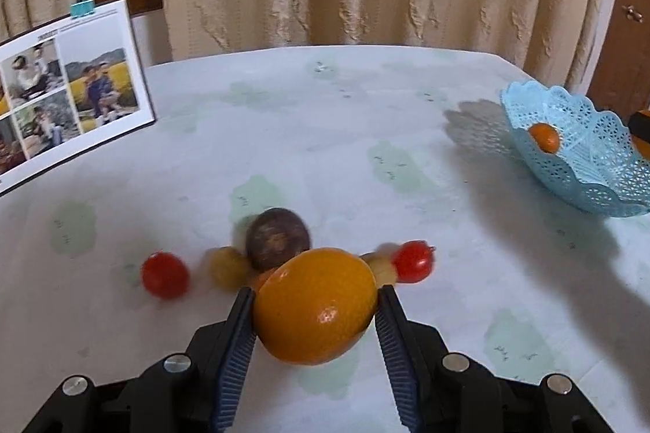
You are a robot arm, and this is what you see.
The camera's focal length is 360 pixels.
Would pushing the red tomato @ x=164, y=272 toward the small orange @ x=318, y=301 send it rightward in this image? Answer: Yes
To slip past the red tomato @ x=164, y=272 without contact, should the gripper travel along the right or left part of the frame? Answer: Right
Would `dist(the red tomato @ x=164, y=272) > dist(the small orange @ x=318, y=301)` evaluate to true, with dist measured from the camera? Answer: Yes
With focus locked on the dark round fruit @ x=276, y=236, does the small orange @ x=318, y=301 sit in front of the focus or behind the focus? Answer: In front of the focus
